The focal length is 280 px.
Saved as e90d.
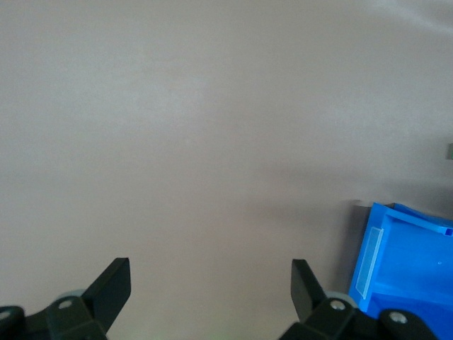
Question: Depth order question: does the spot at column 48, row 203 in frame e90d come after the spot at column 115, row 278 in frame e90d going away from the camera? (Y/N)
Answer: Y

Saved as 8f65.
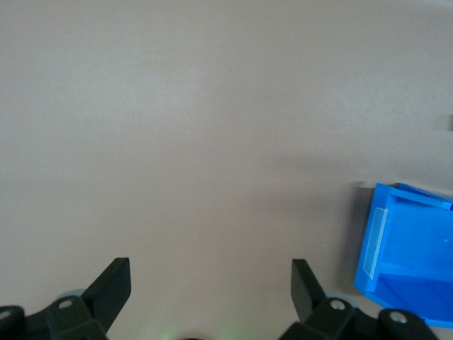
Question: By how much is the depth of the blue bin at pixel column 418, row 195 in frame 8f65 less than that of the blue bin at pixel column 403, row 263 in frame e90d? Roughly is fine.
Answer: 10 cm

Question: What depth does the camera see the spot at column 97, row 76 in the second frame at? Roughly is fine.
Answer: 56 cm

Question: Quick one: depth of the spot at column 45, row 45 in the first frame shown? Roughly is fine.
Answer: 54 cm

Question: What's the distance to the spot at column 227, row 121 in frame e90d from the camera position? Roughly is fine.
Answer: 56 cm

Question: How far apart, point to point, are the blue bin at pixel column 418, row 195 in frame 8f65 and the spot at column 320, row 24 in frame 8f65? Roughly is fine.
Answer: 37 cm

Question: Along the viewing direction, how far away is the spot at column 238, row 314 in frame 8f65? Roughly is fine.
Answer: 64 cm

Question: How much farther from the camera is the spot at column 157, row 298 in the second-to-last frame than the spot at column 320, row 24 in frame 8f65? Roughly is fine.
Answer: 8 cm

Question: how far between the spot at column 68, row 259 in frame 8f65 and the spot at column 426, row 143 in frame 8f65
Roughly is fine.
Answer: 83 cm

